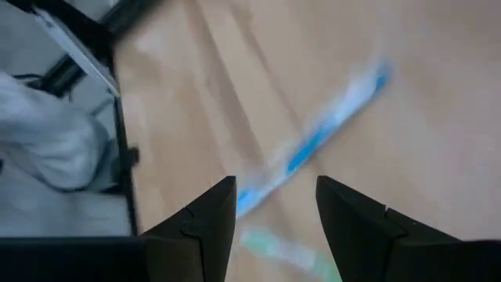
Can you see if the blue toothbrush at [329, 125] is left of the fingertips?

No

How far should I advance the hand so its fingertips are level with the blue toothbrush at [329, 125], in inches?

The axial distance from the jaws to the blue toothbrush at [329, 125] is 4.4 inches.

